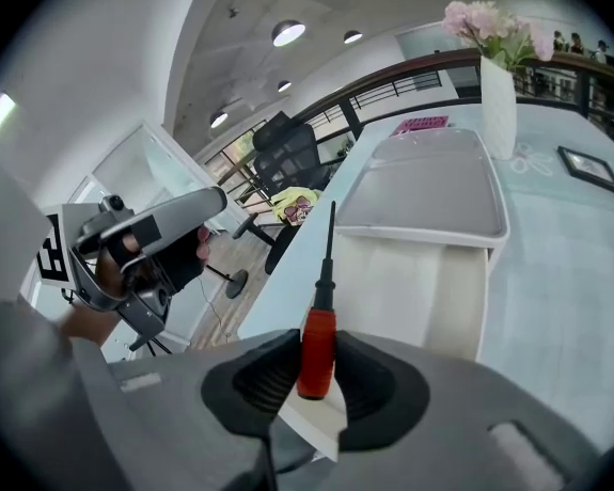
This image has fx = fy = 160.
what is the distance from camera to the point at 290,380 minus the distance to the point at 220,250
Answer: -2.97 m.
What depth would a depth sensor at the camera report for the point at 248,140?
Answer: 4.53 m.
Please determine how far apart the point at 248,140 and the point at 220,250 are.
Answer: 3.77 m.
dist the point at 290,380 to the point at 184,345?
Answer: 2.54 m.
